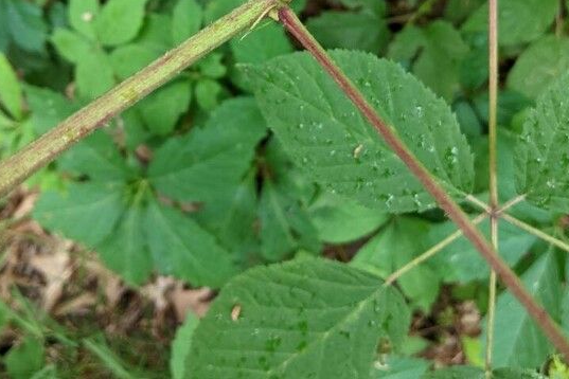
[request] Give me the depth of the large green leaf at 352,138.
[reply] around 30.7 cm
